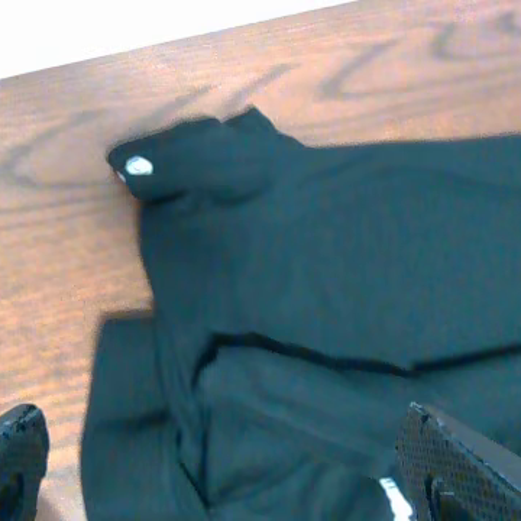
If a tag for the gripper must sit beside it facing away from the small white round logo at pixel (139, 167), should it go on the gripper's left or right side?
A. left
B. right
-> B
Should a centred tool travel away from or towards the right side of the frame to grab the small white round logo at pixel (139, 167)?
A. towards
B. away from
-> B
